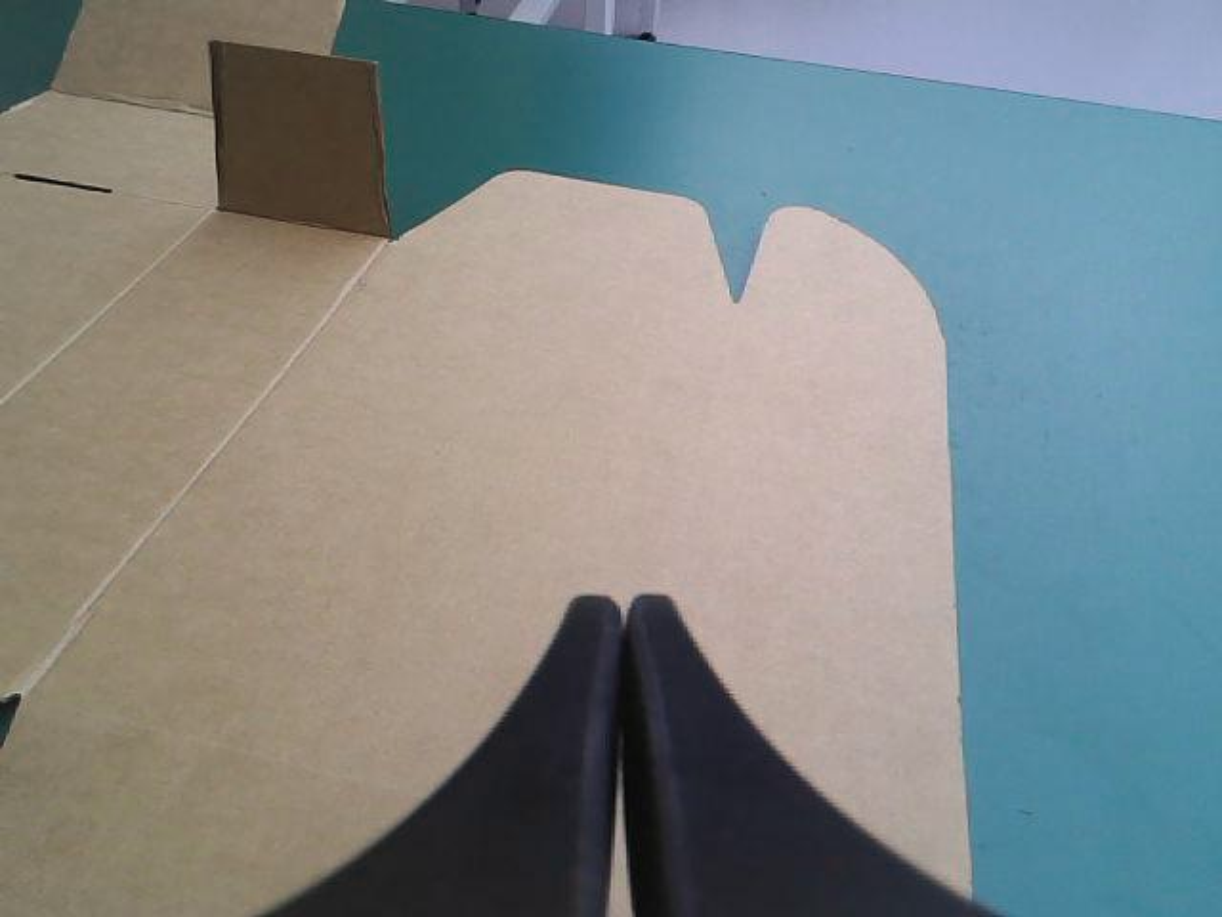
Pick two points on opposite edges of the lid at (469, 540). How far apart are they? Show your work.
Actual span ≈ 29.5 cm
Edges: (144, 551), (951, 526)
Apparent span = √((951 - 144)² + (551 - 526)²) = 807 px
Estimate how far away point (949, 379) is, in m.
0.433
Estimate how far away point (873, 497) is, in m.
0.373
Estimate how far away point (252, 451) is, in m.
0.370
